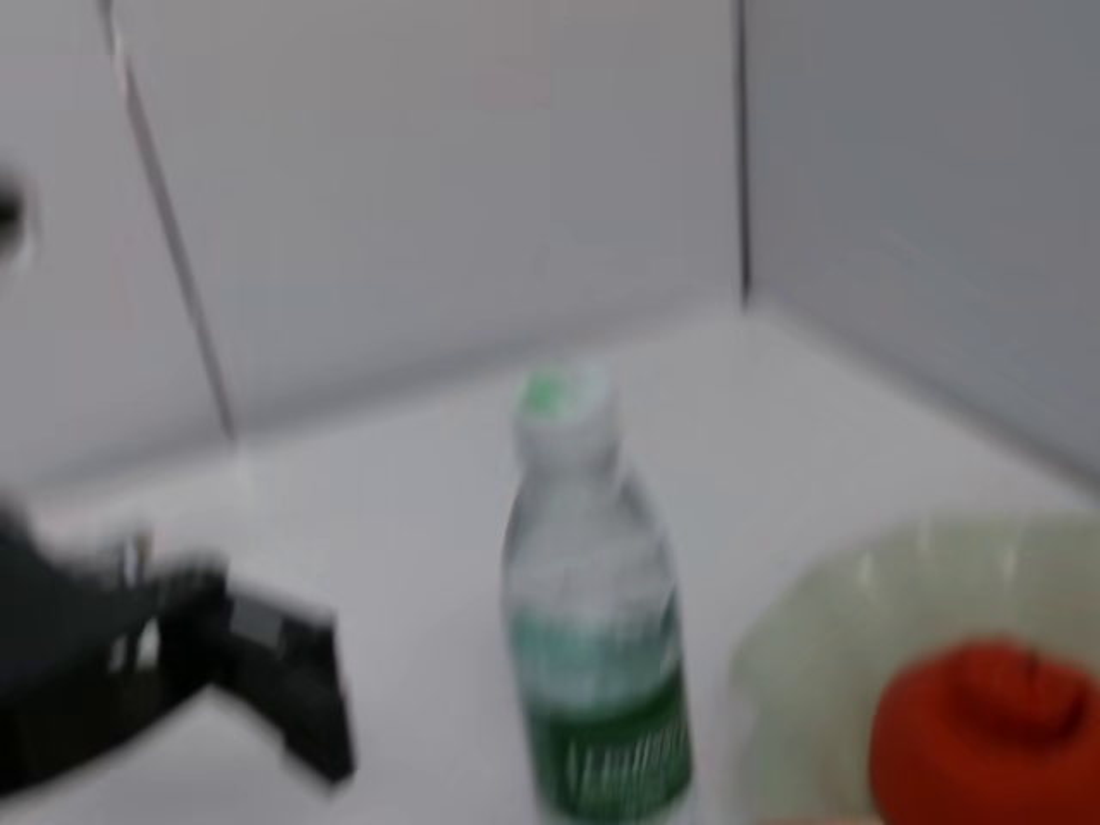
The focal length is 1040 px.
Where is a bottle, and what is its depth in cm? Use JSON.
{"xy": [593, 660], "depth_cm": 33.6}
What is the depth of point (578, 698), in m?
0.340
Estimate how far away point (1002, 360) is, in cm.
59.6
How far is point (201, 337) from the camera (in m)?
0.724
